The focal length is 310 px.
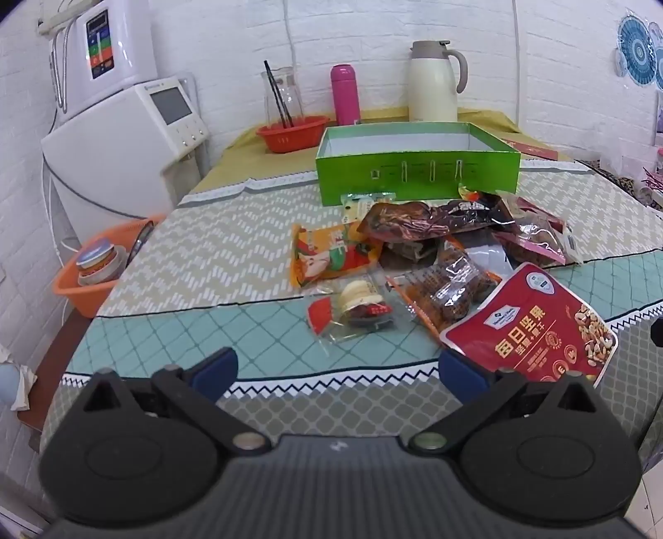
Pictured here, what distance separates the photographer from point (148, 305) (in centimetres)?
27.9

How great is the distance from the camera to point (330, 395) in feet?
0.616

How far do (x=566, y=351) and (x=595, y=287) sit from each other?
0.385 feet

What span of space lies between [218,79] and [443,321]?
84.9 cm

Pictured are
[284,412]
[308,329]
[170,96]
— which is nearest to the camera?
[284,412]

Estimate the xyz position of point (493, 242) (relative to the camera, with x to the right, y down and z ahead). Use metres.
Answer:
(0.136, -0.029, 0.252)

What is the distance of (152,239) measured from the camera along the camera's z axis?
0.405 m

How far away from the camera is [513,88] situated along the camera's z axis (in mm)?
711

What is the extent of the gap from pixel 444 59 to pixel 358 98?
246 millimetres

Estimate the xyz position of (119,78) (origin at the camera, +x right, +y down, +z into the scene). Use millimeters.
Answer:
(-514, -454, 463)

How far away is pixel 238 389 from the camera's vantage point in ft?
0.647

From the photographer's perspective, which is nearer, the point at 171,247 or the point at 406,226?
the point at 406,226

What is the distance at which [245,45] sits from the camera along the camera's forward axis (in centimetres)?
63.0

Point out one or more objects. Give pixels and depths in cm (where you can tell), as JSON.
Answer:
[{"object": "table", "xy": [232, 231], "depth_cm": 38.0}, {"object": "small clear packet", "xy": [356, 309]}, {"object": "green box", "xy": [414, 173], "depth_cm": 36.7}]

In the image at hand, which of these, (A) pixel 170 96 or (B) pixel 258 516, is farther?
(A) pixel 170 96

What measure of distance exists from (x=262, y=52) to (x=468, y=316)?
82.4 centimetres

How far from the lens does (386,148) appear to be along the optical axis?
51.7 centimetres

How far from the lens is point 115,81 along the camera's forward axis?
1.518 ft
